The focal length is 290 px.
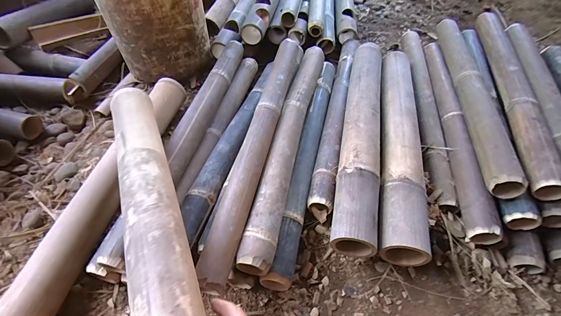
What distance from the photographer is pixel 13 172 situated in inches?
26.74

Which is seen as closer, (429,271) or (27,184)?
(429,271)

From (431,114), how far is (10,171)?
3.382 ft

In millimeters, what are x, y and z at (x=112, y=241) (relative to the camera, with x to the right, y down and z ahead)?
(-282, 140, 489)

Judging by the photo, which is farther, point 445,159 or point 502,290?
point 445,159

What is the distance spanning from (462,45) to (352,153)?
1.737 ft

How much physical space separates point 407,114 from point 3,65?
1109mm

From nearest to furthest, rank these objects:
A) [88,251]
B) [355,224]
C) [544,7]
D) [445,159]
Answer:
[355,224], [88,251], [445,159], [544,7]

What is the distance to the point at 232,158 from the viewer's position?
653 millimetres

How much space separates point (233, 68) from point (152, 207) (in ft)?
1.69

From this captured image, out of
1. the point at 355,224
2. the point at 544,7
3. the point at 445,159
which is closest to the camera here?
the point at 355,224

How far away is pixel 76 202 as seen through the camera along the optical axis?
0.55 m

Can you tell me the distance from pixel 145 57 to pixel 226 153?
40.0 cm

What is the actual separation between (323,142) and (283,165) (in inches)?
5.80

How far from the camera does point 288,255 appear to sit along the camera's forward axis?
528mm

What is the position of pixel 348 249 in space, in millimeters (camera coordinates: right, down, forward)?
(124, 167, 534)

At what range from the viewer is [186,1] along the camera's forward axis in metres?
0.76

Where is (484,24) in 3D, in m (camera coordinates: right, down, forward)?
(0.588, -0.386, 0.843)

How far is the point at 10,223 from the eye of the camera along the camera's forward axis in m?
0.62

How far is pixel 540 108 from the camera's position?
62.0 cm

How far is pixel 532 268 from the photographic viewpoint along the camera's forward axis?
0.55 meters

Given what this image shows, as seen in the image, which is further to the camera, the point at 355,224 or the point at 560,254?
the point at 560,254

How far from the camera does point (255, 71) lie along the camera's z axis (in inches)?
35.10
